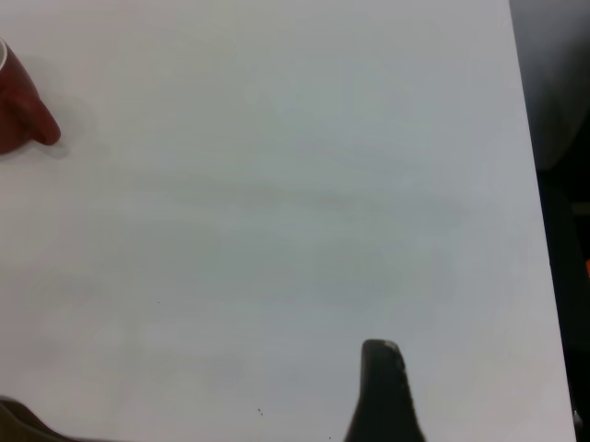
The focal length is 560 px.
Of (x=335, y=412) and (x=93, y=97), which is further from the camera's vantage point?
(x=93, y=97)

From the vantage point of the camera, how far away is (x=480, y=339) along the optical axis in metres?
0.48

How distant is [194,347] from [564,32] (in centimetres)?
86.2

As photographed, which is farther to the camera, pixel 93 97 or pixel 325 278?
pixel 93 97

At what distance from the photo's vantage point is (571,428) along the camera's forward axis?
451mm

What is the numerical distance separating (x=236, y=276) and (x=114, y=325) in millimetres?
109

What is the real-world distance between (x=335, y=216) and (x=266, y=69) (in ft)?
0.65

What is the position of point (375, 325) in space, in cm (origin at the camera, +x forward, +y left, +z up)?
(48.4, -7.4, -8.6)

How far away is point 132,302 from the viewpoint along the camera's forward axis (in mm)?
482

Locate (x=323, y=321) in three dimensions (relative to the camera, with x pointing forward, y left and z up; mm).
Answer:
(483, -29, -83)

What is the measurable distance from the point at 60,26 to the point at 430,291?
493 mm

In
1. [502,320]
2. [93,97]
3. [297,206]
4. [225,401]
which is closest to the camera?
[225,401]

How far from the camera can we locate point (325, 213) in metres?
0.54

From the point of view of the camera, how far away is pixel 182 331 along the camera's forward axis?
471 mm

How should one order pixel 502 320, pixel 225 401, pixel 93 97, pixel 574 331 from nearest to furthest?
pixel 225 401 → pixel 502 320 → pixel 93 97 → pixel 574 331

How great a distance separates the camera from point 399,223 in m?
0.54

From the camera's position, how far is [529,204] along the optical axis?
0.55 meters

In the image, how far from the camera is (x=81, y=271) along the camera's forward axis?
1.618ft

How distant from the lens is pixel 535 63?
1.04 metres

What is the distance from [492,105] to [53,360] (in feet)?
1.64

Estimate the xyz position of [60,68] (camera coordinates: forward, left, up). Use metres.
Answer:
(0.603, 0.244, 0.168)

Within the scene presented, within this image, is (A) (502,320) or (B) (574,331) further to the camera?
(B) (574,331)
